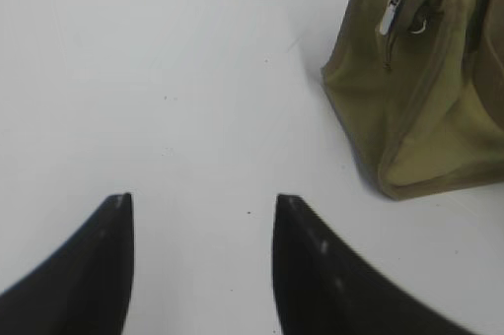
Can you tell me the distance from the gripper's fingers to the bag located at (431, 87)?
approx 0.274 metres

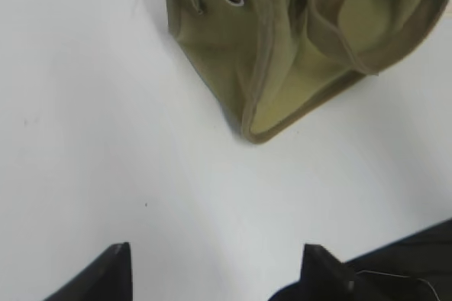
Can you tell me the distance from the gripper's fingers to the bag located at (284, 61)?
approx 0.184 metres

